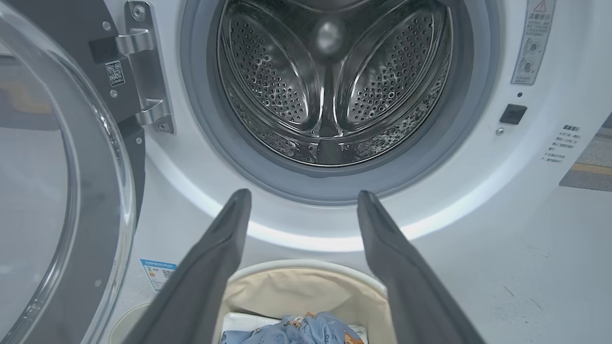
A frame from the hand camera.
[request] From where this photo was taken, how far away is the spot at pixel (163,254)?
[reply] ~47.0 centimeters.
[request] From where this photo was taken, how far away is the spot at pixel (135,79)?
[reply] ~28.4 centimeters.
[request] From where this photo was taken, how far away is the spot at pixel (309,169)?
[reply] ~41.0 centimeters.
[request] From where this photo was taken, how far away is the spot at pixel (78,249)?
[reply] ~23.9 centimeters.
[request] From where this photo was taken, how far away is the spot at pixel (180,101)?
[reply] ~32.6 centimeters.
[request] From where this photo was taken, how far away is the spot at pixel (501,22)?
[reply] ~25.6 centimeters.
